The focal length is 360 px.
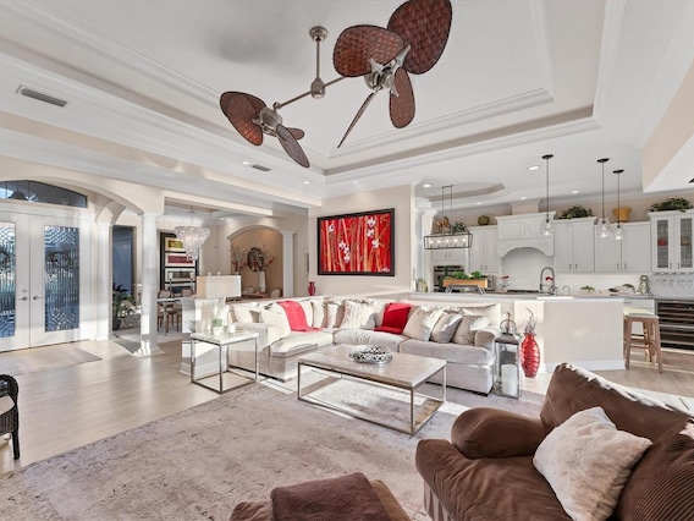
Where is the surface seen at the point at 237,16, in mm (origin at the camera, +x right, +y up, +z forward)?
(-713, 1580, 2270)

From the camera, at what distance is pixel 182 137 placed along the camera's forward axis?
3.85m

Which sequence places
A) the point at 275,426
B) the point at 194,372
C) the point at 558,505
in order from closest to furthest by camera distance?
the point at 558,505
the point at 275,426
the point at 194,372

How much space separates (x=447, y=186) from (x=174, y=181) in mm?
4529

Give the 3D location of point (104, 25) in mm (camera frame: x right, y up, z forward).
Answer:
(-1628, 1576, 2305)

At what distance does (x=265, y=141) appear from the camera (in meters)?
4.36

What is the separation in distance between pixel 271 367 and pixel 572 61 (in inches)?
165

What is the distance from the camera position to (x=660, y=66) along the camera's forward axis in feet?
8.41

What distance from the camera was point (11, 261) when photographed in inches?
223

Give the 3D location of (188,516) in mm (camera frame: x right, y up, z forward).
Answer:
(-886, -1427, 1940)

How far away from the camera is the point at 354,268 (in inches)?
246

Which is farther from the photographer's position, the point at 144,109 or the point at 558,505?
the point at 144,109

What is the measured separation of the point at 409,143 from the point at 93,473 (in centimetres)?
453

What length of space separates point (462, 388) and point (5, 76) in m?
4.96

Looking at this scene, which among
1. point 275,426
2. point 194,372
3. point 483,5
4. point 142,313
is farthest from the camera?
point 142,313

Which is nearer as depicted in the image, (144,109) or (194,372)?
(144,109)

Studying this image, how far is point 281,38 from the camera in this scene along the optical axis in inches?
98.5

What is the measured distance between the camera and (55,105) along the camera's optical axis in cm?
300

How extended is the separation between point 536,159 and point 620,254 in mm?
3451

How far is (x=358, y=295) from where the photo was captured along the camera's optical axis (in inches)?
243

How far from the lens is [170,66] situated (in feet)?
9.23

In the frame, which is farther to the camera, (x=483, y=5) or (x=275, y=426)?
(x=275, y=426)

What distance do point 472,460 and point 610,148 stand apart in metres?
4.31
